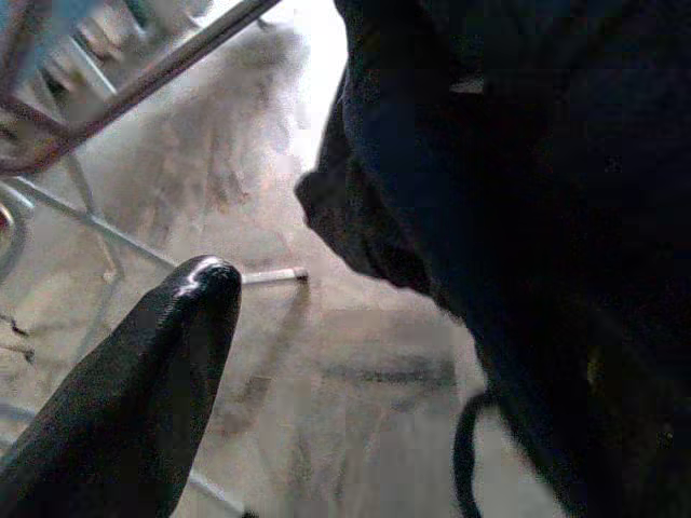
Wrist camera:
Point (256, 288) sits 102.3 cm from the camera.
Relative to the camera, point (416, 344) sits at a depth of 85.2 cm.
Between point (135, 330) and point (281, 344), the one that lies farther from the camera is point (281, 344).
